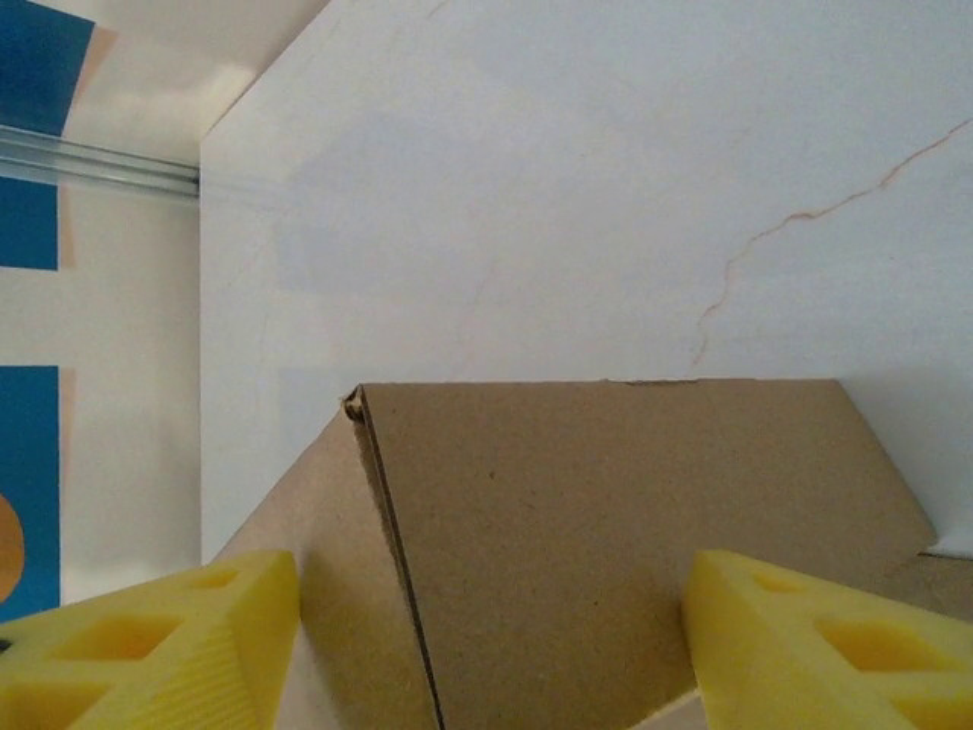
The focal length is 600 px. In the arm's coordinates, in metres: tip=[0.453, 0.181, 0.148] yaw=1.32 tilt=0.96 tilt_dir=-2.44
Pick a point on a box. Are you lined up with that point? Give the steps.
Box: pixel (494, 540)
Going straight down, the gripper lands at: (492, 578)
Gap right in the picture ≈ 0.009 m
Gap up in the picture ≈ 0.010 m
Picture right, in the arm's axes = (cos(yaw), sin(yaw)) = (cos(1.32), sin(1.32)) = (0.248, 0.969)
Picture up, in the arm's axes = (-sin(yaw), cos(yaw)) = (-0.969, 0.248)
Move = gap right × picture right + gap up × picture up = 0.009 × (0.248, 0.969) + 0.010 × (-0.969, 0.248) = (-0.007, 0.011) m
Goal = tip + move = (0.453, 0.181) + (-0.007, 0.011) = (0.446, 0.192) m
Length of the move = √((-0.007)² + 0.011²) = 0.013 m
Lined up (within 0.02 m)? 0.013 < 0.02, so yes
